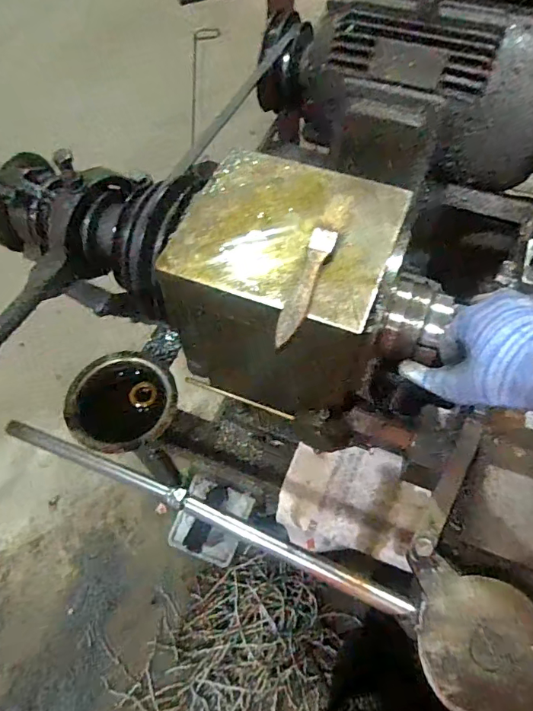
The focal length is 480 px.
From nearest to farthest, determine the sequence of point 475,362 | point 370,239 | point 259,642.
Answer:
point 475,362 → point 370,239 → point 259,642

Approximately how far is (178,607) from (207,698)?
0.198 meters

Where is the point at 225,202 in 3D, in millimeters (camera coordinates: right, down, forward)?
(-35, -132, 417)

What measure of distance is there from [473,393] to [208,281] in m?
0.215

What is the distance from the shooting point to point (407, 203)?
411mm

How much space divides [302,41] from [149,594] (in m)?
1.197

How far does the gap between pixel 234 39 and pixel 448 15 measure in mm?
943

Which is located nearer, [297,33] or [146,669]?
[297,33]

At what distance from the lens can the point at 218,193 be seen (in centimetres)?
42.2

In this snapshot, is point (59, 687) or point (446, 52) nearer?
point (446, 52)

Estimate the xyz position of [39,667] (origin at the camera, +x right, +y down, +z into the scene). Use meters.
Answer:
(-0.538, 0.743, 1.149)

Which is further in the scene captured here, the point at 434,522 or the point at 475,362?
the point at 434,522

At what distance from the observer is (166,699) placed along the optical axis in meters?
1.084

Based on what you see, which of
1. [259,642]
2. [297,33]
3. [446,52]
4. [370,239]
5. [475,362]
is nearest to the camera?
[475,362]

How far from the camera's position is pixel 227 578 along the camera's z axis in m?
1.175

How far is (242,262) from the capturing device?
1.269 ft

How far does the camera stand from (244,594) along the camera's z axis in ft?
3.779

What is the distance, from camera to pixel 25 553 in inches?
49.68

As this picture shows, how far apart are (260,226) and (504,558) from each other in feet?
1.130

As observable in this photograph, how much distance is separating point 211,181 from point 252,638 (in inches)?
41.39

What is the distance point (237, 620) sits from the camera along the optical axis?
113.2 cm

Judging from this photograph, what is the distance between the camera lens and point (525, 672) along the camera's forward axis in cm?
35.5

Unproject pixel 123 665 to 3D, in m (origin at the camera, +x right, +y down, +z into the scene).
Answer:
(-0.333, 0.724, 1.127)
